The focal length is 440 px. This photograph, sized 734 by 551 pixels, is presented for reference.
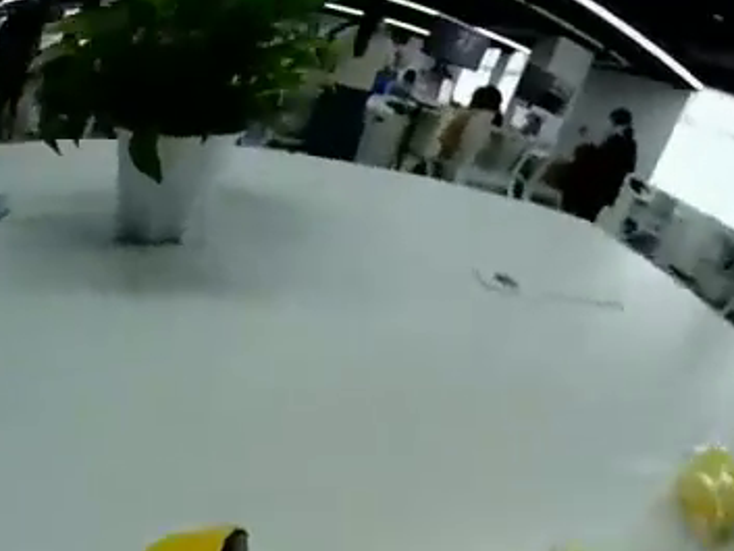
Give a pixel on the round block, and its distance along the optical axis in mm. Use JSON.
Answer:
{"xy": [718, 491], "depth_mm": 234}

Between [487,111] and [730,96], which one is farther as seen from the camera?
[730,96]

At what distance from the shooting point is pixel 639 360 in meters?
0.49

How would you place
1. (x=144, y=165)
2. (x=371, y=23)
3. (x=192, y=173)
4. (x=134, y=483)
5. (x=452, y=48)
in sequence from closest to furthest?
(x=134, y=483) → (x=144, y=165) → (x=192, y=173) → (x=371, y=23) → (x=452, y=48)

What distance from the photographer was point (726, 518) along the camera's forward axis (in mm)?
225

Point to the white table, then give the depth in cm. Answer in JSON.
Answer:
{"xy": [287, 373], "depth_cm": 34.1}

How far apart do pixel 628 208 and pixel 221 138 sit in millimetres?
4115

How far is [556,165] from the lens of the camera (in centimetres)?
289.3

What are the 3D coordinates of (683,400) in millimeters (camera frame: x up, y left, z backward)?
(-151, -383, -424)

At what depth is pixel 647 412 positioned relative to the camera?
385mm

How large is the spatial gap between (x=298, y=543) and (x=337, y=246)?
1.338ft

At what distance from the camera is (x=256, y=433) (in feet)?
0.92

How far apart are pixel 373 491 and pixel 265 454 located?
0.243 feet

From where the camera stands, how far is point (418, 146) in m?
3.37

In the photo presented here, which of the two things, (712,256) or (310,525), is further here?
(712,256)

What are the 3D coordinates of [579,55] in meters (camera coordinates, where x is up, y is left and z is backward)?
(3.089, -2.600, -4.919)

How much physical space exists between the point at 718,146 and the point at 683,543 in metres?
5.10

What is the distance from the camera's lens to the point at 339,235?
610 millimetres

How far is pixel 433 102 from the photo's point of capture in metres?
3.20
